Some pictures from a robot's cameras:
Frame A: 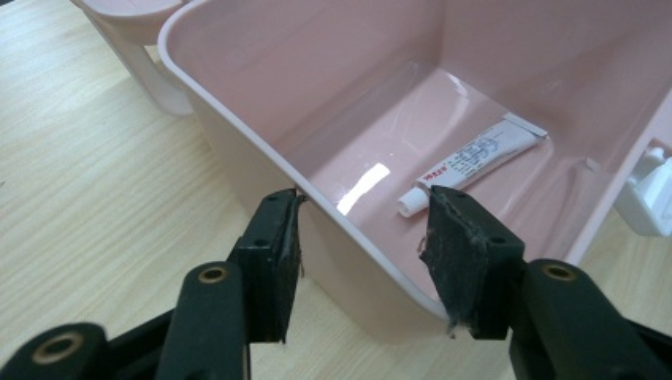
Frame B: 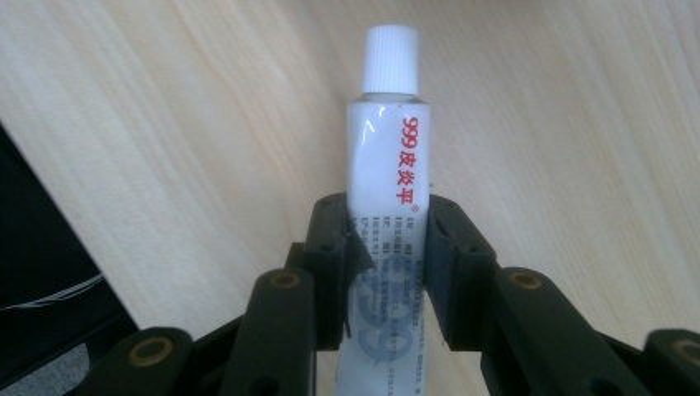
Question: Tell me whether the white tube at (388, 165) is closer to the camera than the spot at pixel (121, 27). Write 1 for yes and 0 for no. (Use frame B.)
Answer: 1

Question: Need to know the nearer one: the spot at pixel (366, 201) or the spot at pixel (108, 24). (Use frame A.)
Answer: Closer: the spot at pixel (108, 24)

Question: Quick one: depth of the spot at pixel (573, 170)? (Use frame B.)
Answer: Approximately 0.142 m.

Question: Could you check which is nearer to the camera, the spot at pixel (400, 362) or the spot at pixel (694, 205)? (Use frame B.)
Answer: The spot at pixel (400, 362), I think.

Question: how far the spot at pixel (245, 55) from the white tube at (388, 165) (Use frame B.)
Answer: About 0.075 m, straight-line.

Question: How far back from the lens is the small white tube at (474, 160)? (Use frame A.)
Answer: Approximately 0.230 m.

